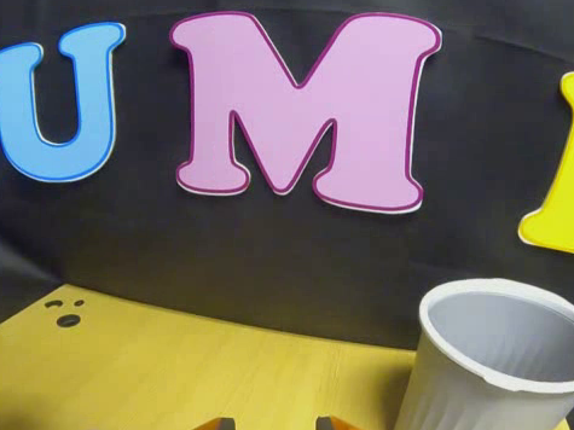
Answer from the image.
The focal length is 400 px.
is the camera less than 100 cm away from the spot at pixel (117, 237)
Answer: Yes
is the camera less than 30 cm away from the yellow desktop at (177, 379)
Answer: No
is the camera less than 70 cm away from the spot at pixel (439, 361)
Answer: Yes
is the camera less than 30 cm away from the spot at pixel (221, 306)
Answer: No
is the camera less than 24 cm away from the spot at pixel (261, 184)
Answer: No
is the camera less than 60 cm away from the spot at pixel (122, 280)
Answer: No
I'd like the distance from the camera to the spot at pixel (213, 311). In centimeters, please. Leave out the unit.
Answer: 69
